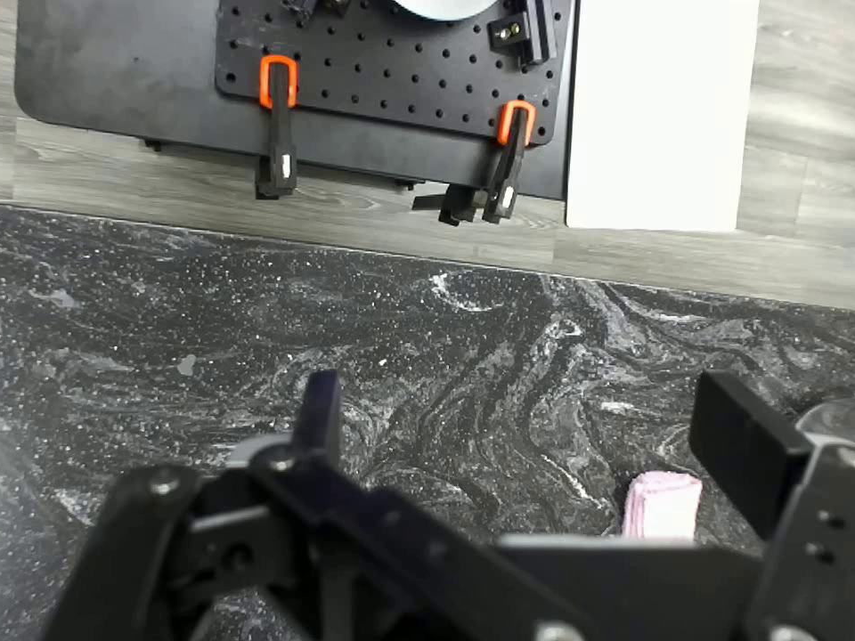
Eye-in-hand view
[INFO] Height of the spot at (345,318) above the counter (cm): 0.0
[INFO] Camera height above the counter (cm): 50.4
